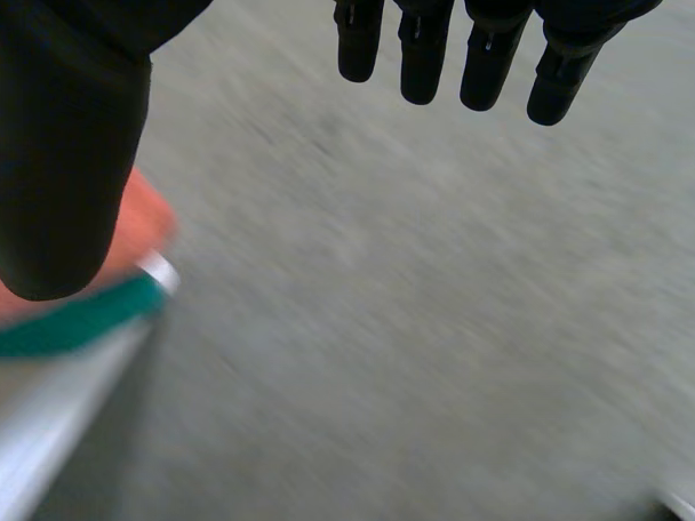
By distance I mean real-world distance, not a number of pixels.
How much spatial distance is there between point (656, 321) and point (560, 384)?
0.618 ft

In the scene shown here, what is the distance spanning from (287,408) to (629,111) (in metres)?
0.666

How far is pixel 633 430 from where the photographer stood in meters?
0.802

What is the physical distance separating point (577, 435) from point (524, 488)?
13.3 cm

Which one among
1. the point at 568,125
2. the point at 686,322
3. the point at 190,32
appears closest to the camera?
the point at 190,32

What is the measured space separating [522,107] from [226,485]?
0.722 metres

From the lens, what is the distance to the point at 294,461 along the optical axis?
717 millimetres

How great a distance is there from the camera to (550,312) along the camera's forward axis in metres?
0.714

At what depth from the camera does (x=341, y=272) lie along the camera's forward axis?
2.116ft

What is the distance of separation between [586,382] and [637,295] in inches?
6.48

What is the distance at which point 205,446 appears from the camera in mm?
687

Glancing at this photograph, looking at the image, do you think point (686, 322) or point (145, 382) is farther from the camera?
point (686, 322)

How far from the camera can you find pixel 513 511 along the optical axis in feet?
2.663

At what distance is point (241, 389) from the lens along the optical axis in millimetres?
670

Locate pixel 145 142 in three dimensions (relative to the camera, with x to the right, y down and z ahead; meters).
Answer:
(-0.255, -0.149, 0.560)

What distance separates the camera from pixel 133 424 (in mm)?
659

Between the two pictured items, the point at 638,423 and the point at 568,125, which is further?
the point at 638,423

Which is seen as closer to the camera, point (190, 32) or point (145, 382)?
point (190, 32)

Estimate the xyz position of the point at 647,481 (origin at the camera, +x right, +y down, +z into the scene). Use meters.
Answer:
(0.557, 0.411, 0.841)

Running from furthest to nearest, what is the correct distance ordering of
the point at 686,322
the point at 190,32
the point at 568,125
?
1. the point at 686,322
2. the point at 568,125
3. the point at 190,32

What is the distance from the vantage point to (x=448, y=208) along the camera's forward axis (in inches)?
25.38

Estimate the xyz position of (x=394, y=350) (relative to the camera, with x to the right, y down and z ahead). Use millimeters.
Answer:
(72, 137, 690)

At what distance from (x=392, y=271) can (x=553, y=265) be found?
0.831 ft
